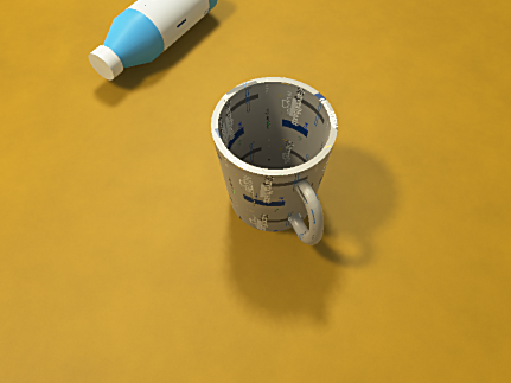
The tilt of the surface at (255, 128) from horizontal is 85°.
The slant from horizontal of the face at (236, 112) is 86°.
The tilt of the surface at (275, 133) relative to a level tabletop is 85°.
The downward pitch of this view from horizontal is 59°.
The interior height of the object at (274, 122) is 9.3cm.
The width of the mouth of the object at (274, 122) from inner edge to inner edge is 7.9cm.
